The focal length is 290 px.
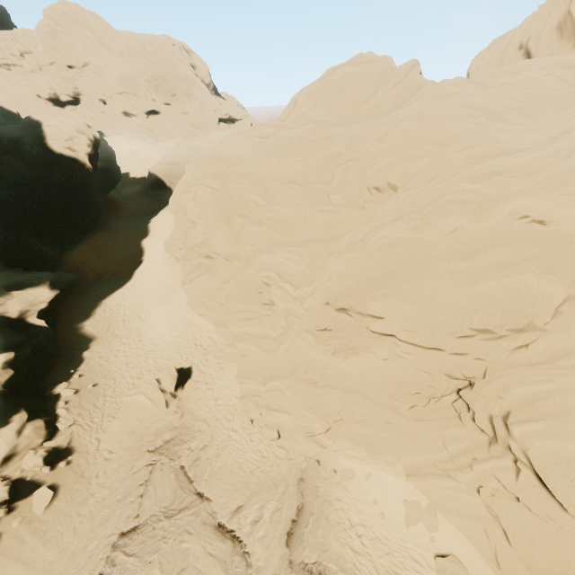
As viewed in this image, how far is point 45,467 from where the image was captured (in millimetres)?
13117

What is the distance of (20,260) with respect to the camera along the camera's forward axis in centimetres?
2695

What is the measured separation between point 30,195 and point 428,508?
38095mm

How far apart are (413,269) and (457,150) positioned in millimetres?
6075

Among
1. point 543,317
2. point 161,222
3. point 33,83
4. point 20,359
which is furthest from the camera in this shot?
point 33,83

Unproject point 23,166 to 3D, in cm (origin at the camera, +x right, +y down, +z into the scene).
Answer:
(-2507, -1149, 2733)

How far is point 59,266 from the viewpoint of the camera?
2773cm

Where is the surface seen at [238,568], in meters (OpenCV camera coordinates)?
(-1.81, 10.35, 10.60)

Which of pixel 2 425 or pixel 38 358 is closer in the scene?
pixel 2 425

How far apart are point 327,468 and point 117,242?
30.9m

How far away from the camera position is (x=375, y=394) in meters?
13.4

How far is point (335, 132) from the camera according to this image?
18328 millimetres

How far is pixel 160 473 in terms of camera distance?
44.2ft

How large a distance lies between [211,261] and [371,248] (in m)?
13.6

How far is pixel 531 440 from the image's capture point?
7.95 m

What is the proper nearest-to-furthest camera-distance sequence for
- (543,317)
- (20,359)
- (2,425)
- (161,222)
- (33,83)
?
(543,317), (2,425), (20,359), (161,222), (33,83)

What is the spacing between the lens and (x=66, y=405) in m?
16.3

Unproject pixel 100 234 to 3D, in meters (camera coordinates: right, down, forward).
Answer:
(-20.47, -5.74, 31.42)

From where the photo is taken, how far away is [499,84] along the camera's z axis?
1903 cm

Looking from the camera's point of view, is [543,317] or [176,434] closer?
[543,317]

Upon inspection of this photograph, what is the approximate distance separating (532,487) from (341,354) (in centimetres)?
789

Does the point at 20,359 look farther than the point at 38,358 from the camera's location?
No

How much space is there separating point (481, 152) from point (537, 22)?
22.4 m
